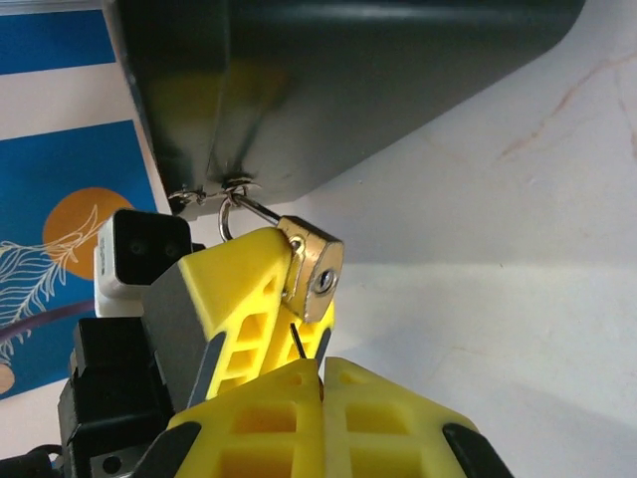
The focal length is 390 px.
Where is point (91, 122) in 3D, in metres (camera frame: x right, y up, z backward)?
(-0.399, 0.205, -0.686)

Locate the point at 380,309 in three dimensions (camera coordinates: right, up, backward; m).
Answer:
(0.038, -0.041, -0.229)

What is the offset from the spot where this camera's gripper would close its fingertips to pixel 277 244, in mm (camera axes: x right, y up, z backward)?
(-15, 32, -38)

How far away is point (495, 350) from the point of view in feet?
0.475

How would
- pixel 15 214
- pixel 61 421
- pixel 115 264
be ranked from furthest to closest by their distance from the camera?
pixel 15 214 → pixel 115 264 → pixel 61 421

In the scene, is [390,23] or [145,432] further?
[145,432]

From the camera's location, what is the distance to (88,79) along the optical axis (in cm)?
68.9

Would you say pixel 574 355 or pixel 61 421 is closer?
pixel 574 355

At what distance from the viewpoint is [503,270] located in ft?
0.429

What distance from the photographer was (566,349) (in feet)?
0.377

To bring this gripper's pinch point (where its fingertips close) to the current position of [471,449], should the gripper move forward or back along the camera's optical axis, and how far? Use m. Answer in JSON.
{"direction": "back", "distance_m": 0.037}

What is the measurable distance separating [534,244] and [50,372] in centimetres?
76.9

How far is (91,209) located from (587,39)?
29.40 inches

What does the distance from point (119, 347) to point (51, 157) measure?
65.8 centimetres

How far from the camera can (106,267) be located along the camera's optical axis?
186 mm

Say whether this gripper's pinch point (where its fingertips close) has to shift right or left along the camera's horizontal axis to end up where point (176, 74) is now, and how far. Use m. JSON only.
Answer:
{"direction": "left", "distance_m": 0.025}

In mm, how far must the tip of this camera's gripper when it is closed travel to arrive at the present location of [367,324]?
164

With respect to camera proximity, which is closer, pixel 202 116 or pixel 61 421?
pixel 202 116

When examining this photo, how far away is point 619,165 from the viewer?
0.290 feet

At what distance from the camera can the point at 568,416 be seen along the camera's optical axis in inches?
4.75

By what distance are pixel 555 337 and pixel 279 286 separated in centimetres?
8.7

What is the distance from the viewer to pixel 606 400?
0.107 meters

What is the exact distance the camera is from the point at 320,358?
0.159 metres

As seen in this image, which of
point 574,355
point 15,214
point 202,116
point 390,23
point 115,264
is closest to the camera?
point 390,23

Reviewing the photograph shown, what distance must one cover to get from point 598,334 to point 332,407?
82 millimetres

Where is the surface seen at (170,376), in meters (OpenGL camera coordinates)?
(-0.051, -0.048, -0.135)

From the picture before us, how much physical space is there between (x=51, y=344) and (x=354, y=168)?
26.52 inches
